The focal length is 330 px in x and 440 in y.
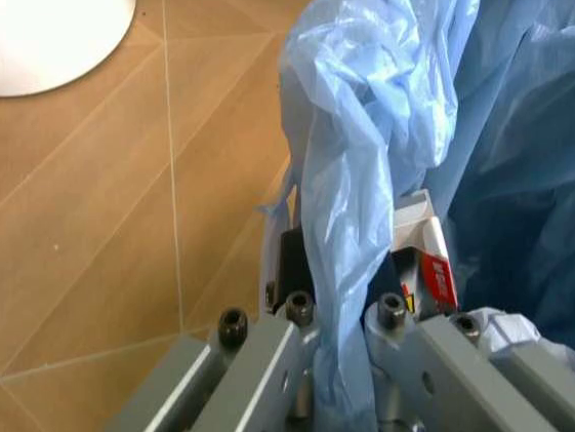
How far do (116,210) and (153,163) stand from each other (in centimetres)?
7.5

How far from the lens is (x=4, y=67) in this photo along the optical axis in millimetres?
495

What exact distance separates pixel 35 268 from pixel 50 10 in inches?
10.59

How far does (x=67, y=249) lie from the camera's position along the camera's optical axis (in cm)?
45.5

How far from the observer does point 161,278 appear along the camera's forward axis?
1.488 ft

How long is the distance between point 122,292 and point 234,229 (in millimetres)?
159

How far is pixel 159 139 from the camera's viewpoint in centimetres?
53.3

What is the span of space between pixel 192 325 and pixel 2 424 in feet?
0.697

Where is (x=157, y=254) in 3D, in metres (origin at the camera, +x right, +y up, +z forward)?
(-0.179, -0.041, 0.464)

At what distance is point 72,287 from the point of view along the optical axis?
43.7 centimetres

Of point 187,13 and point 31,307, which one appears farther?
point 187,13

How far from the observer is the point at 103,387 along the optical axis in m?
0.399

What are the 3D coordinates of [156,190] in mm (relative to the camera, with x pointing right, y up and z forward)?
(-194, 28, 500)

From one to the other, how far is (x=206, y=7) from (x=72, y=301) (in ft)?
1.511

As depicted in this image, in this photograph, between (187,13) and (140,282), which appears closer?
(140,282)

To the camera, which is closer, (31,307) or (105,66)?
(31,307)

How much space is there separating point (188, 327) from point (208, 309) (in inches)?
1.21

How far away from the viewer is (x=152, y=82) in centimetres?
57.2

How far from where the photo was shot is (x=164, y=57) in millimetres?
596

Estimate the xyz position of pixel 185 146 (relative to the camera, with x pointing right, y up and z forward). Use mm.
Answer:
(-161, 82, 532)

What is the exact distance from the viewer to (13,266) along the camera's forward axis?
44.0 centimetres
